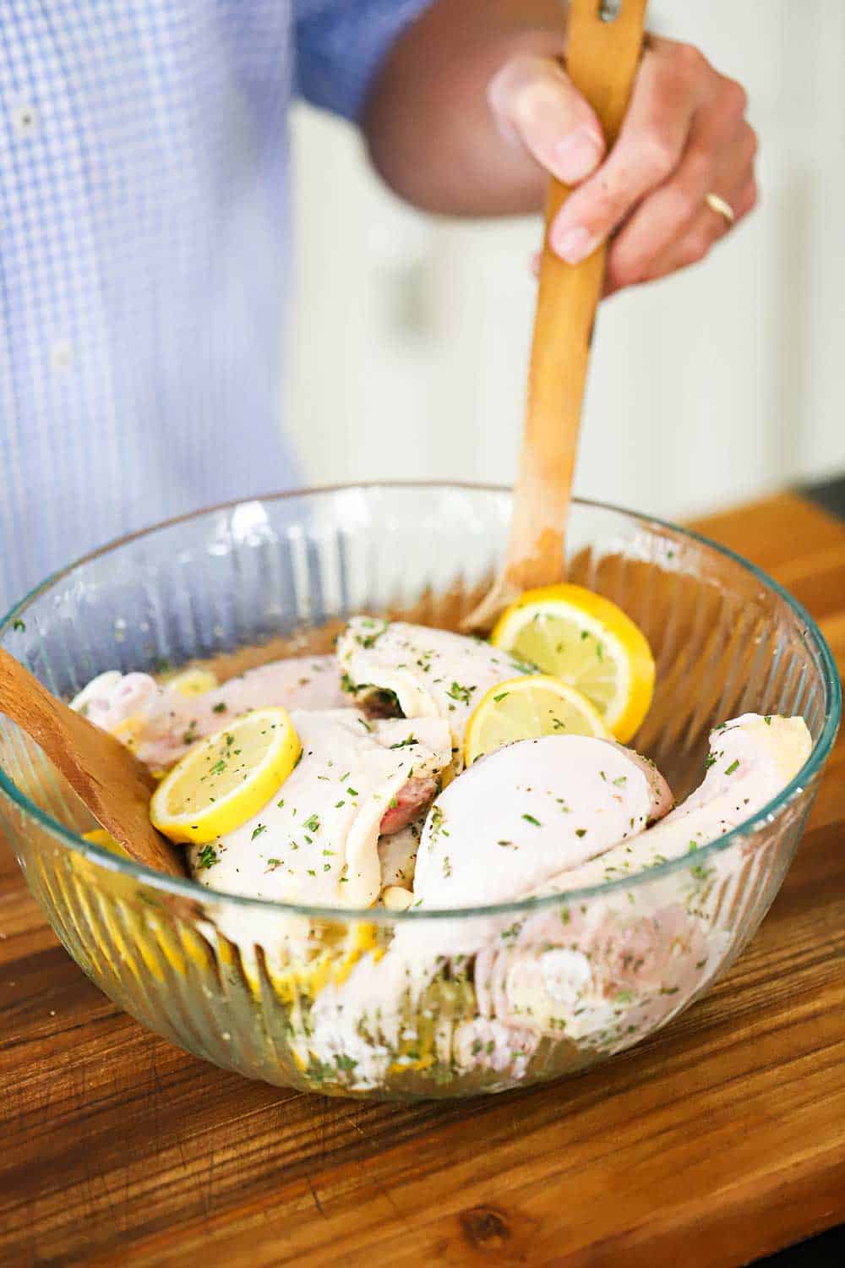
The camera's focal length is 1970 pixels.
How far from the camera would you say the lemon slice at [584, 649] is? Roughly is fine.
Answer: roughly 68 centimeters
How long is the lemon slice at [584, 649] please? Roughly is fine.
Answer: roughly 6 centimeters
